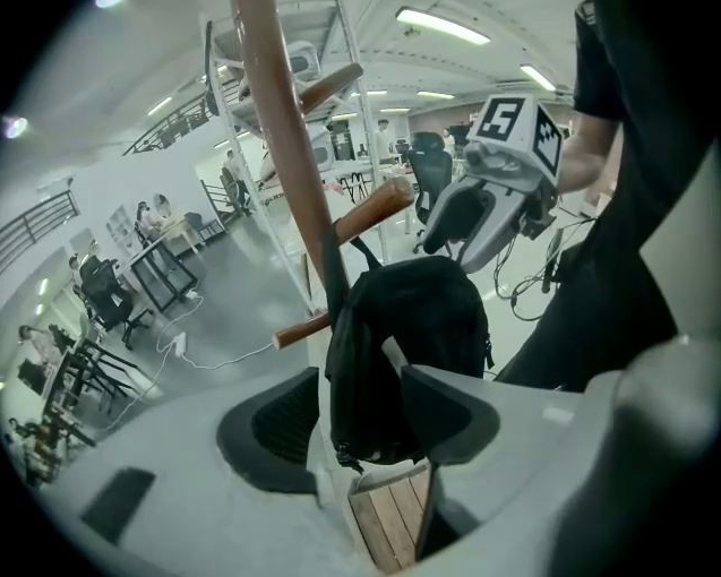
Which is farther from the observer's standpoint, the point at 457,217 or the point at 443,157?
the point at 443,157

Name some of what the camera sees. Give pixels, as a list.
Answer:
- bag (405, 338)

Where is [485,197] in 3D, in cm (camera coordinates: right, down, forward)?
(13.7, -9.9, 14.8)

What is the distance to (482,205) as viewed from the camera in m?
0.168

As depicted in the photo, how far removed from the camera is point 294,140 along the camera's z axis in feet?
0.295

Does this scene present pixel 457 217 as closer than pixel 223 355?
Yes

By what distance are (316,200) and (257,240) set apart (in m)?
2.771

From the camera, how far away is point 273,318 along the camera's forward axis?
111.9 cm

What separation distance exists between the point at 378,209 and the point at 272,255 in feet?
6.826

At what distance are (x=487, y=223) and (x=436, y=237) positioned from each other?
0.226 ft

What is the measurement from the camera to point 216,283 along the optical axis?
1620 millimetres

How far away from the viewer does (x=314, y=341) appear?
1013mm

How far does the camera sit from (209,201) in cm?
259.0

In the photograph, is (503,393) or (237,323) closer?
(503,393)

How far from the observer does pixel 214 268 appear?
1915 mm

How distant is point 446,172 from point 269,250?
6.852ft

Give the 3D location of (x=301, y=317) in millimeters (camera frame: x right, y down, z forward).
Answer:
(-391, 194, 1090)

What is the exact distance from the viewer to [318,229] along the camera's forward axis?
134mm
